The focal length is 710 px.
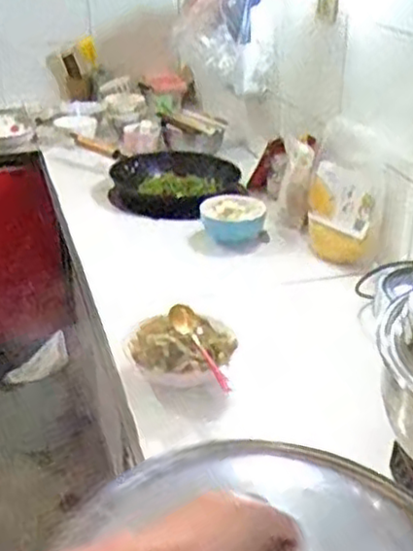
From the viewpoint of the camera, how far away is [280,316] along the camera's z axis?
1473mm

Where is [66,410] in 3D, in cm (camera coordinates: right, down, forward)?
(-39.4, 38.1, 200.1)

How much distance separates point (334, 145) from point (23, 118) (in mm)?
1094

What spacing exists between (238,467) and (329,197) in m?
0.795

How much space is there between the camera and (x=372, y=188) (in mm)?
1353

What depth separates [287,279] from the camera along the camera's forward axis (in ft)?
4.820

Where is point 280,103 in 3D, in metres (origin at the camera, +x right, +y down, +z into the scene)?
(0.193, -0.448, 1.836)

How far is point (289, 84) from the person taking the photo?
179.1 centimetres

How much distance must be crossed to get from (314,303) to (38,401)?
0.935m

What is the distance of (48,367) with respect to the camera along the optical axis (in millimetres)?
1944

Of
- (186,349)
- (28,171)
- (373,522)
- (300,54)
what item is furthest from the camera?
(28,171)

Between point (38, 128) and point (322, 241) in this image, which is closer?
point (322, 241)

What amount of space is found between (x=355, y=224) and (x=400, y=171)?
152 millimetres

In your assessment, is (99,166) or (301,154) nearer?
(301,154)

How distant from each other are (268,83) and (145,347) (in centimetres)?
103.0

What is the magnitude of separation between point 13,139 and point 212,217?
2.722 ft

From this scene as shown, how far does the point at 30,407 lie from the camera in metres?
2.005

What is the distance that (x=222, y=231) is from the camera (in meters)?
1.511

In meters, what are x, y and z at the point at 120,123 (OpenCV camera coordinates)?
(-0.247, -0.434, 2.029)

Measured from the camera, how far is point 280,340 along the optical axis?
1486 mm

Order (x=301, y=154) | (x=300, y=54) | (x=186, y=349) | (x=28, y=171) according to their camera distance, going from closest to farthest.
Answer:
(x=186, y=349) → (x=301, y=154) → (x=300, y=54) → (x=28, y=171)

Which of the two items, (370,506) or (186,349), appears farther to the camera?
(186,349)

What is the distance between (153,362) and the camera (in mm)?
1041
